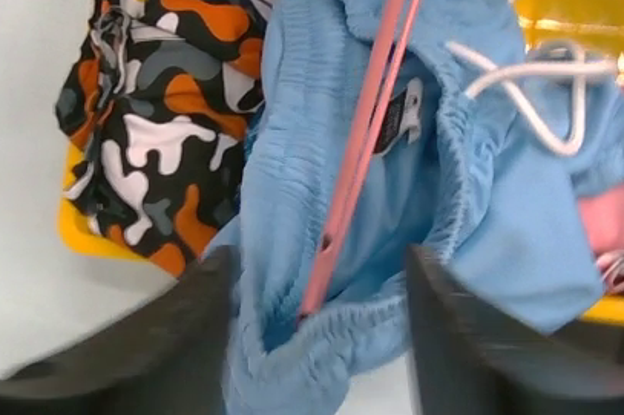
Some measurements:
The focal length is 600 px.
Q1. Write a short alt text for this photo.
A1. A gripper reaches toward light blue clothing with an elastic waistband, next to a camouflage-patterned fabric item in a yellow container.

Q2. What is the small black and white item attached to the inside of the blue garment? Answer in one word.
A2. Label

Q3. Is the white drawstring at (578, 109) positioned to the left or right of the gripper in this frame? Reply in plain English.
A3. In this image, the white drawstring at (578, 109) sits on the gripper's right.

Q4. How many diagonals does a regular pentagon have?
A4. A regular pentagon has five diagonals.

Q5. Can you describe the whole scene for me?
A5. A light blue garment with a gathered waistband and a white cord lies across a yellow container, with a folded black, orange, grey and white camouflage fabric to its left. A long pink strip runs over the blue garment, and some pink fabric shows at the right edge. Two dark, blurry gripper fingers reach in from the bottom, and the surface around the container is pale.

